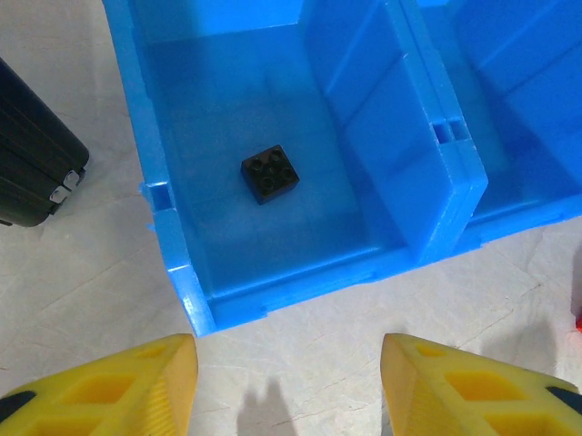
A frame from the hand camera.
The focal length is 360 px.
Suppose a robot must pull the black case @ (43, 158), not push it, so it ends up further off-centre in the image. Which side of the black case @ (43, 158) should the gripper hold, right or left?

left

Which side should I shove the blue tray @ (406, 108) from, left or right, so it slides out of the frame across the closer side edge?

left

